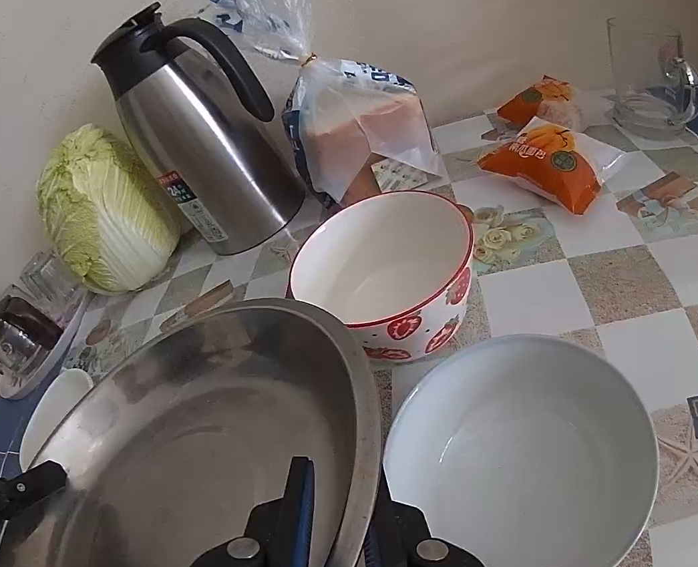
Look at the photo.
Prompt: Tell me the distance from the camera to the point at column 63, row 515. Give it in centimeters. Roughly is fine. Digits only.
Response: 16

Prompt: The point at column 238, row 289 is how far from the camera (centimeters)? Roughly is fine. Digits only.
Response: 38

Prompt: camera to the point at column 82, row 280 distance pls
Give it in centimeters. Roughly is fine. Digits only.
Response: 41

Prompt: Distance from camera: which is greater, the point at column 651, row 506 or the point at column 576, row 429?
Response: point at column 576, row 429

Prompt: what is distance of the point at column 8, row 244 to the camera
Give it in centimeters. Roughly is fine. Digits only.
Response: 59

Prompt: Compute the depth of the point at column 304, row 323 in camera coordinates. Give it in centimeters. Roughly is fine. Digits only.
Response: 16

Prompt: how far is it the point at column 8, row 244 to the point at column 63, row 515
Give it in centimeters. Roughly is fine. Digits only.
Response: 69

